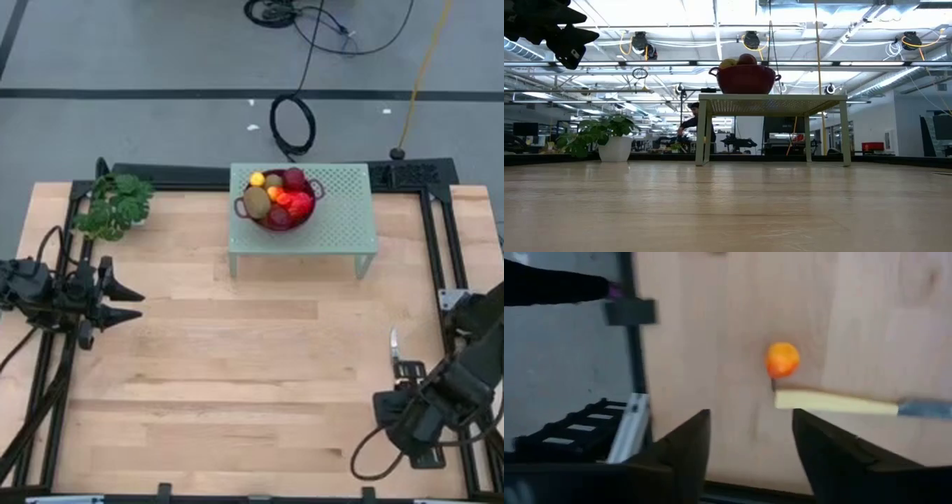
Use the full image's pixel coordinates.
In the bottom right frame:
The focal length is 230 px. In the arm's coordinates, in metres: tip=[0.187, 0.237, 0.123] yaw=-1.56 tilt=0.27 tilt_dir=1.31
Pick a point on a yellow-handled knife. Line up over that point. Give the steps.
Yellow-handled knife: at (833, 402)
Going straight down, the gripper lands at: (769, 371)
Gap right in the image ≈ 0.059 m
Gap up in the image ≈ -0.033 m
Image right, in the arm's axes = (cos(yaw), sin(yaw)) = (cos(-1.56), sin(-1.56)) = (0.011, -1.000)
Image up, in the arm's axes = (-sin(yaw), cos(yaw)) = (1.000, 0.011)
Move = gap right · image right + gap up · image up = 0.059 · (0.011, -1.000) + (-0.033) · (1.000, 0.011) = (-0.032, -0.059) m
New position = tip + move = (0.187, 0.237) + (-0.032, -0.059) = (0.155, 0.178) m
Distance to move = √((-0.032)² + (-0.059)²) = 0.067 m
Lined up to begin with (within 0.02 m)? 0.067 ≥ 0.02, so no
